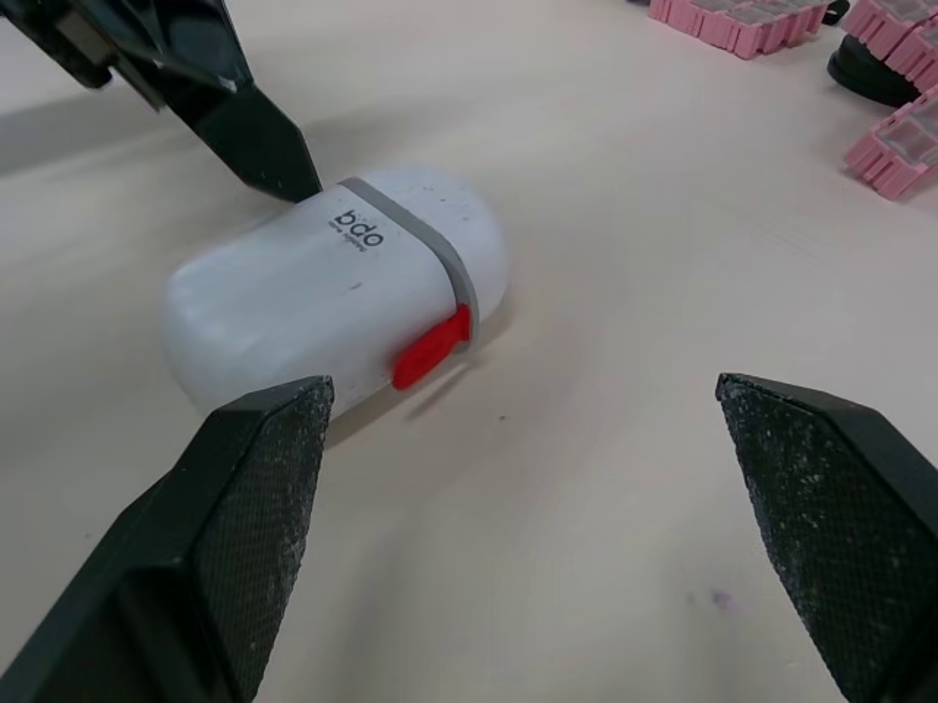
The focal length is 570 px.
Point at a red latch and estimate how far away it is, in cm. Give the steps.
Position in the image: (428, 352)
Endpoints: (391, 383), (471, 317)
Size in the image = sqrt((471 - 391)^2 + (383 - 317)^2) = 104 px
Real size ≈ 3.1 cm
Distance = focal length * real size / size in the image = 570 * 3.1 / 104 = 17.0 cm
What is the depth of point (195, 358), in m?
0.136
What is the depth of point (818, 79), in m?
0.333
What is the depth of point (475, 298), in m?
0.167
